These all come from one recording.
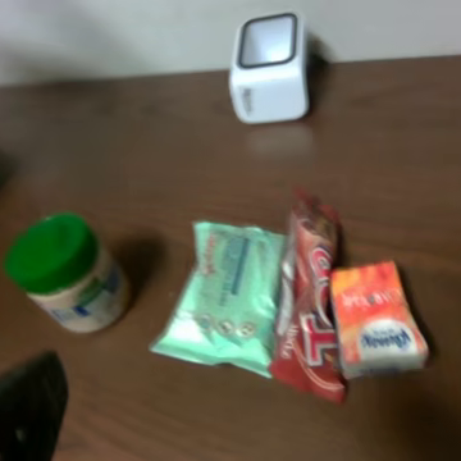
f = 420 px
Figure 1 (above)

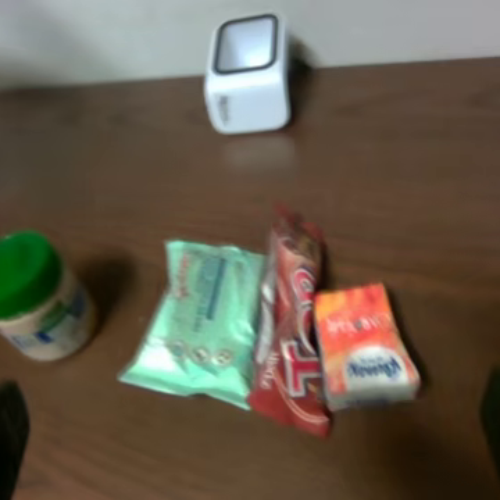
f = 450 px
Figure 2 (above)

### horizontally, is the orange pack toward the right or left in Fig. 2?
Right

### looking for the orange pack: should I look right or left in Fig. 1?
Right

